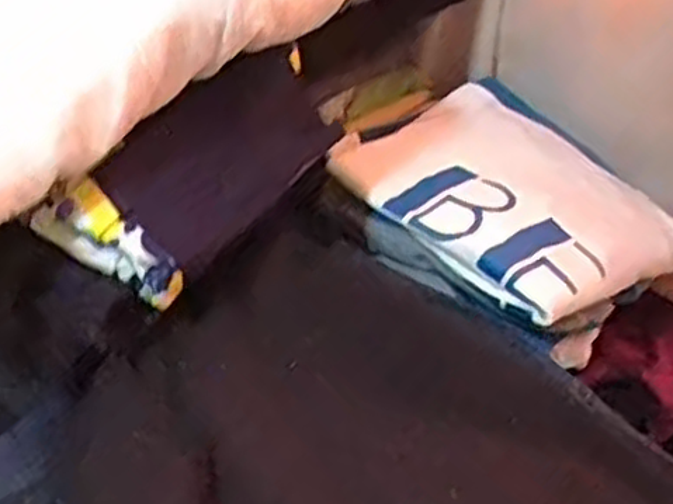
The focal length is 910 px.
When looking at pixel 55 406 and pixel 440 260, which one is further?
pixel 440 260

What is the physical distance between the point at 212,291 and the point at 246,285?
0.078 ft

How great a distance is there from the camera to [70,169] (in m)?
0.512

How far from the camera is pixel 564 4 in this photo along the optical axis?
75.7 centimetres

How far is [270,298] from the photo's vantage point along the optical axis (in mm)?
597

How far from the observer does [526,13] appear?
2.621 feet

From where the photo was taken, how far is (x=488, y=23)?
826mm

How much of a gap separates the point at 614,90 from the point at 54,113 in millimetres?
474

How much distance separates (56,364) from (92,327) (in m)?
0.037

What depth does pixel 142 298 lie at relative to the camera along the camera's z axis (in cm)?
55.1

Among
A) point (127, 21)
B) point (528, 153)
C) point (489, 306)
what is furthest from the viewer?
point (528, 153)

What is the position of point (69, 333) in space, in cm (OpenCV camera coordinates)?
(-16.3, 5.0, 54.4)

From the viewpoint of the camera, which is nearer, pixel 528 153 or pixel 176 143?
pixel 176 143

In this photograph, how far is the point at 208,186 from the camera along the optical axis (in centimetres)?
63.0

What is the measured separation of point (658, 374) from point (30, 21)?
1.661ft

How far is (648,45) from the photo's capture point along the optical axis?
0.695 meters

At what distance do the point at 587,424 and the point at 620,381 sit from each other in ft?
0.532

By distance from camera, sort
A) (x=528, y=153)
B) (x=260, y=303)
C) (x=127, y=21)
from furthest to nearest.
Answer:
(x=528, y=153)
(x=260, y=303)
(x=127, y=21)

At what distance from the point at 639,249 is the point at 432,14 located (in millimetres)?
279

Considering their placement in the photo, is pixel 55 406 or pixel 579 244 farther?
pixel 579 244

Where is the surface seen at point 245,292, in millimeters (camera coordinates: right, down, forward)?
(-60, 27, 594)

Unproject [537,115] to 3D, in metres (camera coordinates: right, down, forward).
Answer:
(0.177, -0.122, 0.837)

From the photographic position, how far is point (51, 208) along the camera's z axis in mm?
539
